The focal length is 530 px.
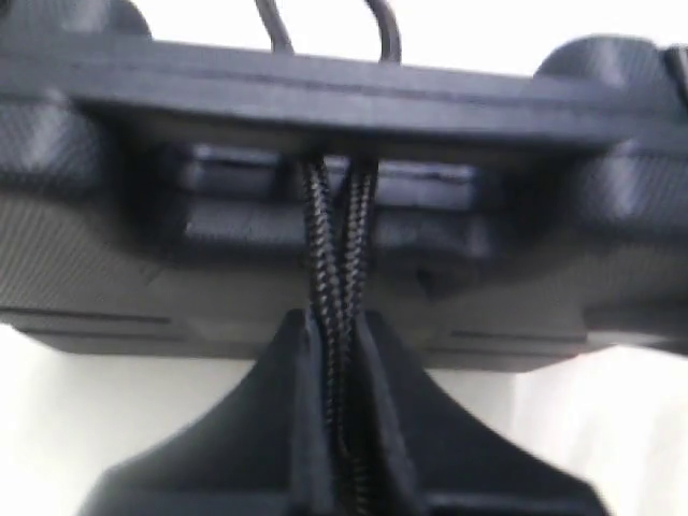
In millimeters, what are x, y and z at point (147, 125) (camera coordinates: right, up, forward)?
(-40, 23, 111)

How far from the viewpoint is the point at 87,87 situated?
0.106 metres

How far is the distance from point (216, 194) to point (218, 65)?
3.8cm

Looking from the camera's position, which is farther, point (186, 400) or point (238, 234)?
point (186, 400)

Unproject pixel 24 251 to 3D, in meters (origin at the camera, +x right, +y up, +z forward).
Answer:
(-0.077, -0.004, 0.130)

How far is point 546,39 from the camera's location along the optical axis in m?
0.502

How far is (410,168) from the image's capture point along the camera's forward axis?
145mm

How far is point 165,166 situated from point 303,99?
0.044 meters

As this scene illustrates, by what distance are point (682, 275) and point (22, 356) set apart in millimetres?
299

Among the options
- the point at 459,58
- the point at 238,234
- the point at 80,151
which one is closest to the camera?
the point at 80,151

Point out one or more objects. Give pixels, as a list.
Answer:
- black cord (355, 232)

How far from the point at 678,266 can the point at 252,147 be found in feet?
0.346

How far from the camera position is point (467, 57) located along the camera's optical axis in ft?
1.543

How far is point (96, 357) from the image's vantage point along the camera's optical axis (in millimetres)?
287

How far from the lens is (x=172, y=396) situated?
0.282 meters

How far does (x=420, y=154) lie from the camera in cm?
11.8

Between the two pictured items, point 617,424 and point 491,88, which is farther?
point 617,424

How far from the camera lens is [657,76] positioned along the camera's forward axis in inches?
4.97
